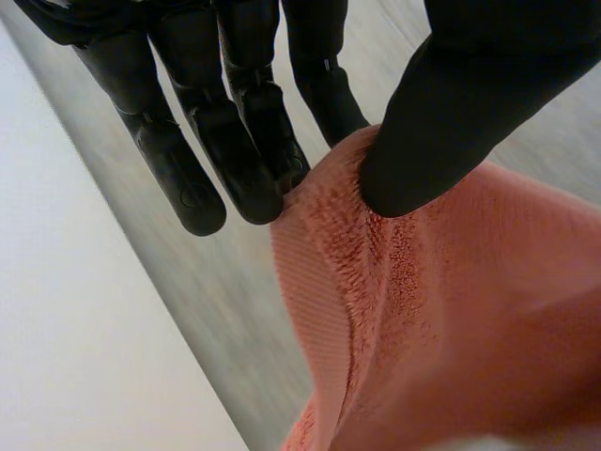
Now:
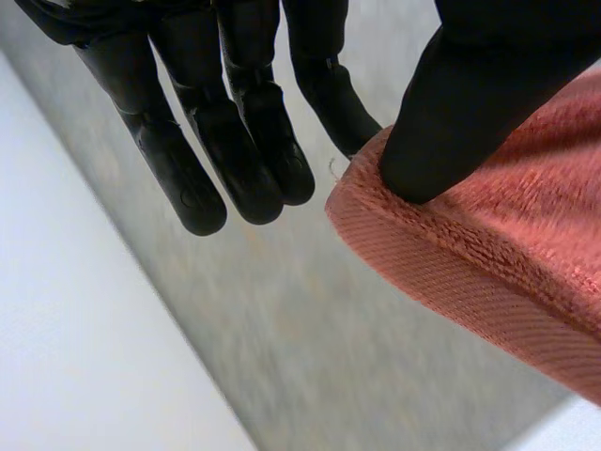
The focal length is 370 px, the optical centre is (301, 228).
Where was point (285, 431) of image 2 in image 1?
[251, 375]
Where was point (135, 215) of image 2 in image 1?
[85, 110]
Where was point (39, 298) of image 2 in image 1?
out of view
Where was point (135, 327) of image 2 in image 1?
[69, 235]
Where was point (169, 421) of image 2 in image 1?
[98, 347]
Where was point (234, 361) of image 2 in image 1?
[195, 288]
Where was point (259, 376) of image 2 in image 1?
[224, 308]
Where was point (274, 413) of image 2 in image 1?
[240, 353]
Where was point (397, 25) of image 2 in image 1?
out of view
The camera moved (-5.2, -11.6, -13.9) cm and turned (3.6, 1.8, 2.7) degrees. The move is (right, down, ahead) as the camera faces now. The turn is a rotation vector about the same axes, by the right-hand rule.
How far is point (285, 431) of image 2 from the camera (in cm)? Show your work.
Match in image 1: (251, 375)
Lens distortion: small
With the camera's turn undone = (251, 375) rotated by (-3.6, -1.8, -2.7) degrees = (245, 406)
Shift in x = 245 - 285 = -40 px
Pixels from centre = 245 - 301 = -56 px
Depth = (focal length * move right - pixels from centre * move ahead) / shift = (370 * (-5.2) - (-56) * (-13.9)) / (-40) = (-1924 - 778.4) / (-40) = -2702.4 / (-40) = 67.6 cm
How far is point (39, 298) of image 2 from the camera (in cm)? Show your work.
Match in image 1: out of view, so can't triangulate
Depth by eye ~ 55.9 cm
